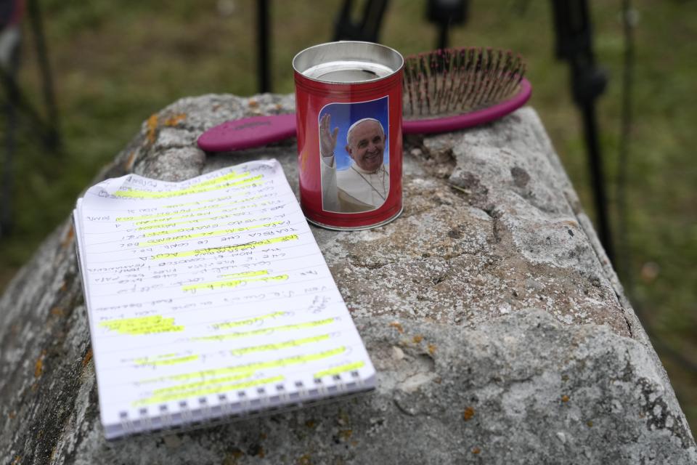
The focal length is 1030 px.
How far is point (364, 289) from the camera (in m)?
0.62
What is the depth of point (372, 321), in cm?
59.8
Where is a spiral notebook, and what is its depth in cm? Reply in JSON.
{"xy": [210, 301], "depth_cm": 58.8}
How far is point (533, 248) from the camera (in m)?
0.65
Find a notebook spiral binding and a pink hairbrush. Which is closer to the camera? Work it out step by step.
Notebook spiral binding: pixel (236, 406), depth ~ 53.1 cm
Pink hairbrush: pixel (425, 97), depth ~ 76.7 cm
Depths: 53.1 < 76.7
Closer: notebook spiral binding
